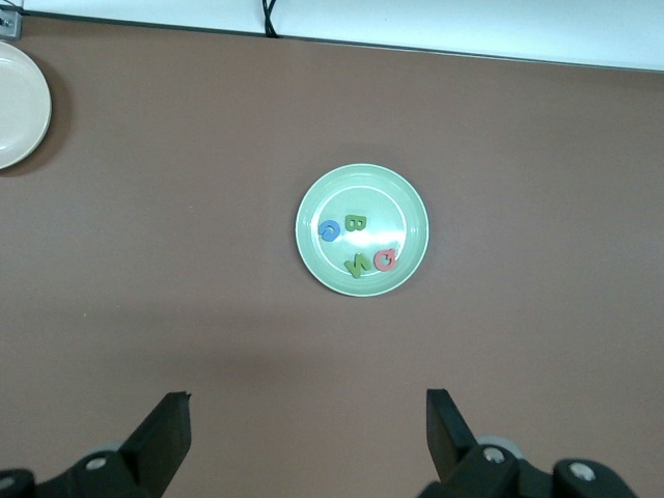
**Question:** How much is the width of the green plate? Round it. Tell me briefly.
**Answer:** 20 cm, roughly.

